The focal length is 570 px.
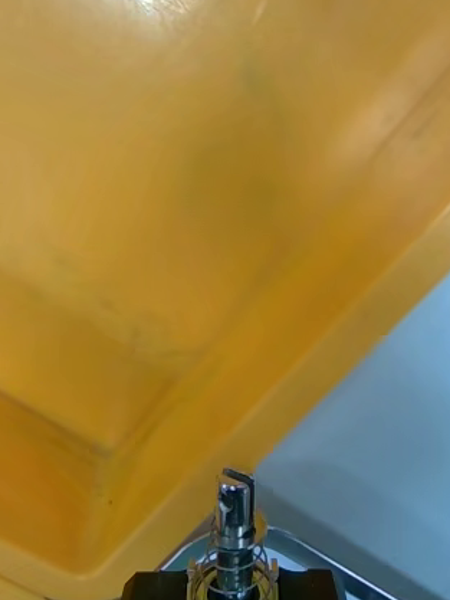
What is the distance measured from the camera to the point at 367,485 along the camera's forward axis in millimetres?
277

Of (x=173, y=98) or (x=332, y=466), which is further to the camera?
(x=332, y=466)

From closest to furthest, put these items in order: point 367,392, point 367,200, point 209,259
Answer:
point 367,200
point 209,259
point 367,392

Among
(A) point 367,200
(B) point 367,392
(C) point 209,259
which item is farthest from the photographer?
(B) point 367,392

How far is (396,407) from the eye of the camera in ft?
0.853

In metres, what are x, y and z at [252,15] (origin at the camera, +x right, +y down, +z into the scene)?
(0.009, -0.096, 0.194)

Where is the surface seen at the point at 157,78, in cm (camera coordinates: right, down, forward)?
(-2.4, -7.7, 20.0)

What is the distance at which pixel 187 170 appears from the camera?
0.214 metres

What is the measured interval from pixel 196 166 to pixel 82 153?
42 millimetres

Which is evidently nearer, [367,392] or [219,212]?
[219,212]

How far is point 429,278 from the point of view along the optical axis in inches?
6.45

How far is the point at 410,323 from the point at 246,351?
8.0 centimetres

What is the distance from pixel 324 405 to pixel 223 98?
0.458 feet

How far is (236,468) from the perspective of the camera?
18.9 centimetres

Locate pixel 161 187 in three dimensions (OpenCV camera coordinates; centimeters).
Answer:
(-2.4, -4.2, 21.6)

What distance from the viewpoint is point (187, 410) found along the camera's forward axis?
22.3 cm

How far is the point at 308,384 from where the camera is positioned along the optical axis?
177mm

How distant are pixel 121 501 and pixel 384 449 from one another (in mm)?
127

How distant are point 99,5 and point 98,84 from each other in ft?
0.081

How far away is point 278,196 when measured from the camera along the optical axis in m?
0.218

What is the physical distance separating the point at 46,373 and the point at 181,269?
0.250ft

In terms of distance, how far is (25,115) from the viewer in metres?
0.204

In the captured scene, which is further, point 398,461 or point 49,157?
point 398,461
